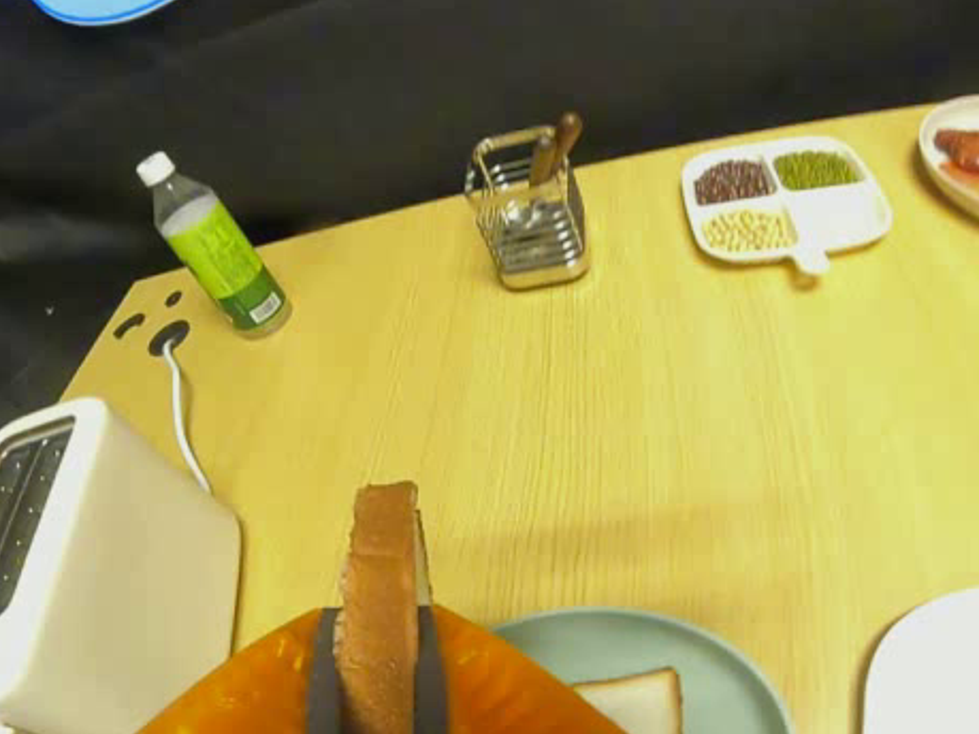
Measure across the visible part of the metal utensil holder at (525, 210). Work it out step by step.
Real size ≈ 8.0 cm
Edge pixels: (473, 206), (579, 199)
Apparent size = sqrt((579 - 473)^2 + (206 - 199)^2) = 106 px
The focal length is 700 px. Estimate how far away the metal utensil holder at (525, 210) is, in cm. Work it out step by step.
Distance = focal length * real size / apparent size = 700 * 8.0 / 106 = 52.8 cm
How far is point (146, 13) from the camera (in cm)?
62.2
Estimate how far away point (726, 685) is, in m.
0.250
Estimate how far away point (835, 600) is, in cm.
26.6
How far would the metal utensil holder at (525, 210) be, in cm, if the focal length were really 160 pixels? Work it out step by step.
Distance = focal length * real size / apparent size = 160 * 8.0 / 106 = 12.1 cm
